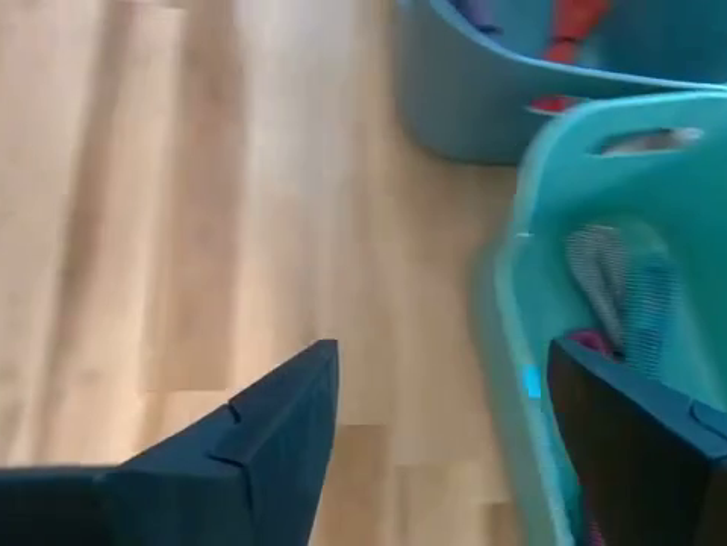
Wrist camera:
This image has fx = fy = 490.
How far is the spot at pixel (353,58) away from the spot at pixel (373,448)?
A) 125mm
B) 478mm
C) 934mm
D) 244mm
D)
Guess how far the spot at pixel (492,389) is from the lens.
A) 494mm
B) 81mm
C) 148mm
D) 271mm
D)
the spot at pixel (511,372) further than 490mm from cam
A) No
B) Yes
A)
Relative to the camera, is the spot at pixel (586,78) farther off than the spot at pixel (353,58)?
A) No
B) Yes
A)
Compute the norm of the vector from the spot at pixel (680,75) to the spot at pixel (121,59).
A) 658mm
B) 337mm
C) 172mm
B)
